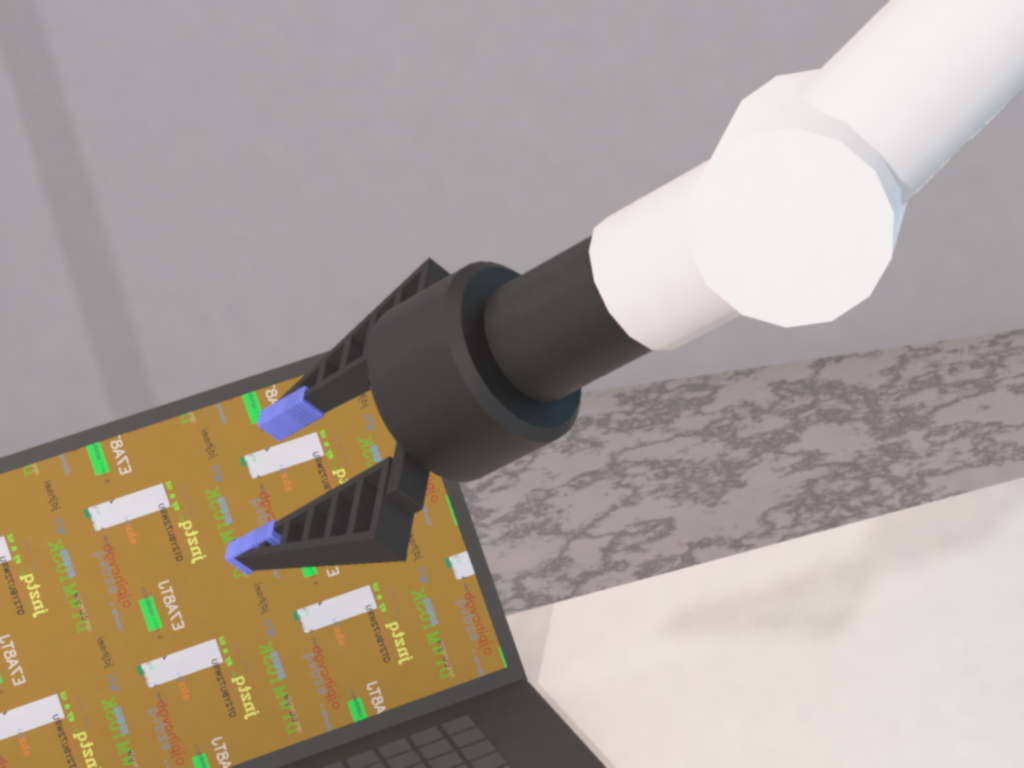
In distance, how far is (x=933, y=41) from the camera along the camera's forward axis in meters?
0.811

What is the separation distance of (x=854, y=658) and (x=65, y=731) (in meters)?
0.438

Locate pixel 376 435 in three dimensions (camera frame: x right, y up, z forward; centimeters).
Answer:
(-7.8, -3.0, 151.7)

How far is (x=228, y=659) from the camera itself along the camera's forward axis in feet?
4.869

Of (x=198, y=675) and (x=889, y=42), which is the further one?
(x=198, y=675)

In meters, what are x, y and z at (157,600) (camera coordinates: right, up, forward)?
(-0.198, -0.121, 1.481)

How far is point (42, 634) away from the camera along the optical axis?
1466 mm

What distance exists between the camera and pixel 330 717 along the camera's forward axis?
1.491 metres

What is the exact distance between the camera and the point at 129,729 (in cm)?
146.9

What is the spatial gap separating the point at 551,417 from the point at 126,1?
3.372 m

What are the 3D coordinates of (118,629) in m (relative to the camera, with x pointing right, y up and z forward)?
(-0.219, -0.137, 1.475)

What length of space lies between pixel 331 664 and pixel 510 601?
202.4 cm

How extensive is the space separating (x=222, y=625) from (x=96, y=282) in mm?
2940

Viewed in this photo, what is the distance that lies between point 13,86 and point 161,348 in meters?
0.490

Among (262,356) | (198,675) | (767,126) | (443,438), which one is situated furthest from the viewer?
(262,356)

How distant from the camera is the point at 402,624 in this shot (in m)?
1.506

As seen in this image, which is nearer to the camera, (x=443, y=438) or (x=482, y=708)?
(x=443, y=438)

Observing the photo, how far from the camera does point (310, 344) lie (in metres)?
4.316

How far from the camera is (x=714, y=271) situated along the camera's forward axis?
0.821 meters

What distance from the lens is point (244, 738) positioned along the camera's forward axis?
1.480 meters

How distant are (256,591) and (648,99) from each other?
2.622m

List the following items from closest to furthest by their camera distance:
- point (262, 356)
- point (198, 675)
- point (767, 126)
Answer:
point (767, 126), point (198, 675), point (262, 356)

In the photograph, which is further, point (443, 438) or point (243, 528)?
point (243, 528)
